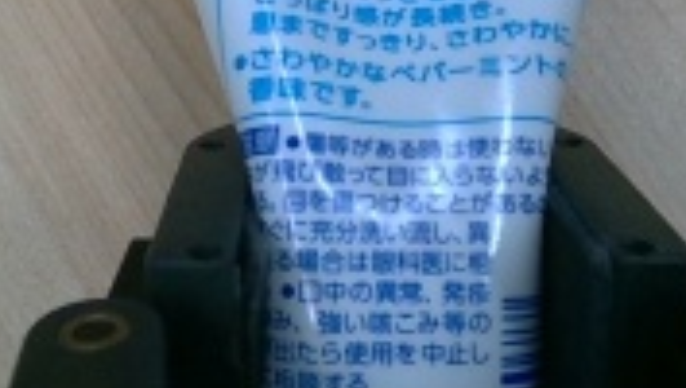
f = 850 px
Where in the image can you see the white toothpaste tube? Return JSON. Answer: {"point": [393, 32]}
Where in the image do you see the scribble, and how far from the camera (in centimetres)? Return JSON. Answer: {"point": null, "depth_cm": null}
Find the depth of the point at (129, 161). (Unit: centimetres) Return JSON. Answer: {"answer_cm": 12.6}
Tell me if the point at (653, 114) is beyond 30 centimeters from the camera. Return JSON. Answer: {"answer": false}
